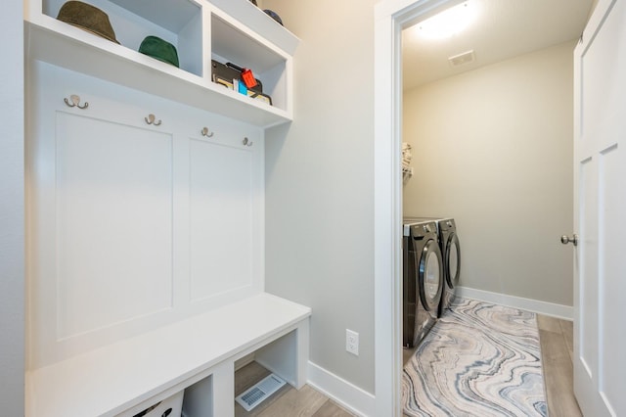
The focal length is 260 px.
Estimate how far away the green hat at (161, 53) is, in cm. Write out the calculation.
Endpoints: (140, 44), (179, 60)
Actual size ≈ 17.1 cm
Size in the image = √((179 − 140)² + (60 − 44)²) = 42 px
Depth = focal length × actual size ÷ size in the image = 260 × 17.1 ÷ 42 = 105.9 cm
